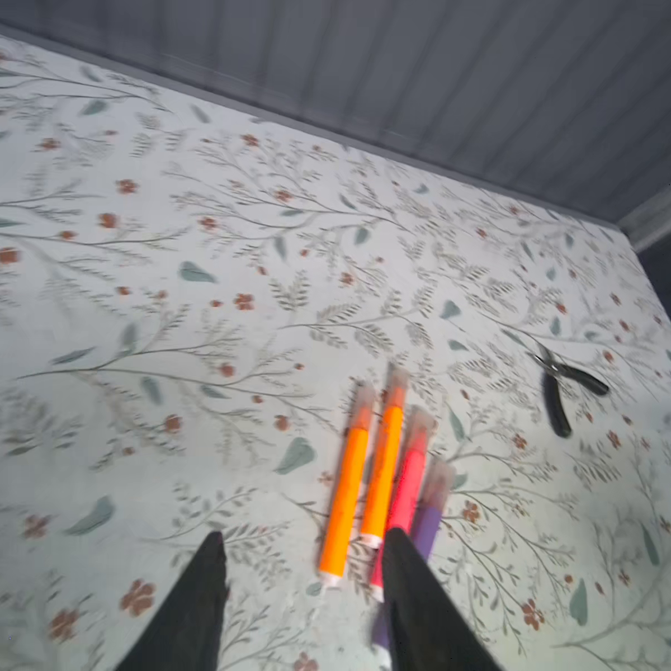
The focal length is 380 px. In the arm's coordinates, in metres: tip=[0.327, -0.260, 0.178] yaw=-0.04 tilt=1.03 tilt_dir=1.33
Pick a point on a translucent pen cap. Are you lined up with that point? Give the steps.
Translucent pen cap: at (397, 381)
Where the gripper would land if lowered straight down: (214, 565)
Gap right in the picture ≈ 0.138 m
Gap up in the picture ≈ 0.127 m
Picture right, in the arm's axes = (cos(yaw), sin(yaw)) = (cos(-0.04), sin(-0.04)) = (0.999, -0.040)
Picture up, in the arm's axes = (-sin(yaw), cos(yaw)) = (0.040, 0.999)
Move = gap right · picture right + gap up · picture up = 0.138 · (0.999, -0.040) + 0.127 · (0.040, 0.999) = (0.143, 0.121) m
Goal = tip + move = (0.327, -0.260) + (0.143, 0.121) = (0.470, -0.139) m
Length of the move = √(0.143² + 0.121²) = 0.187 m
Lined up (within 0.02 m)? 0.187 ≥ 0.02, so no
